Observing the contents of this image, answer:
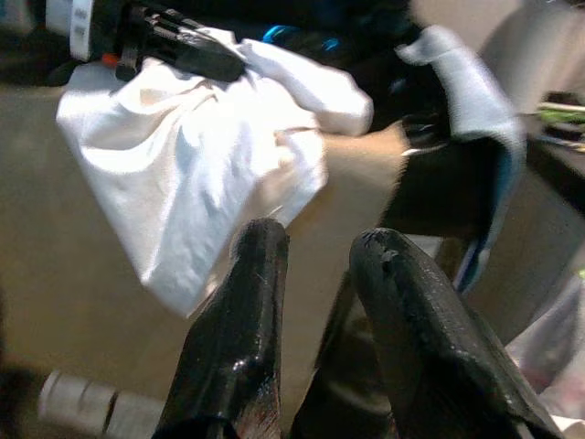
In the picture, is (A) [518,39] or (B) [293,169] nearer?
(B) [293,169]

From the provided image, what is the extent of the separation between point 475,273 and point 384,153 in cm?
15.0

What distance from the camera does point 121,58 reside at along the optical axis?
0.865 ft

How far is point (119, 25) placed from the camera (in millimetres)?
256

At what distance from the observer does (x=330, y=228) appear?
28.9 centimetres

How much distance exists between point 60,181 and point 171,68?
127 millimetres

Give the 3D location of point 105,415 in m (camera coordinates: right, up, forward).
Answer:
(-0.222, -0.242, 0.437)

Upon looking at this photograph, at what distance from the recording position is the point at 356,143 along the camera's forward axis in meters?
0.278

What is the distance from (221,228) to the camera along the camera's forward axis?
0.237m

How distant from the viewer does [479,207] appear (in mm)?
288

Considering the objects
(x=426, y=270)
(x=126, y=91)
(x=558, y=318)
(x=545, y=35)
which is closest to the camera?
(x=426, y=270)

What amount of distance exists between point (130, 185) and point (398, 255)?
0.711ft

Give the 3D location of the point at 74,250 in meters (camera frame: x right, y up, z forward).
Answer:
(-0.191, -0.032, 0.321)

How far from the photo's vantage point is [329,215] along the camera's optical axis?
285mm

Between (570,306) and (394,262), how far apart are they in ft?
1.955

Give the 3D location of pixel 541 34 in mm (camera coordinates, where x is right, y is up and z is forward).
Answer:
(554, 397, 804)

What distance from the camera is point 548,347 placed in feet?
1.763

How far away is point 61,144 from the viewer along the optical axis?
27.7 cm

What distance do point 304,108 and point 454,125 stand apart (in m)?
0.112

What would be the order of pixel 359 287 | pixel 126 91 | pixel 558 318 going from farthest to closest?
pixel 558 318
pixel 126 91
pixel 359 287

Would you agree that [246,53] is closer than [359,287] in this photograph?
No

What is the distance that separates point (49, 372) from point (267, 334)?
0.480 meters

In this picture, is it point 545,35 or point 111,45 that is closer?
point 111,45
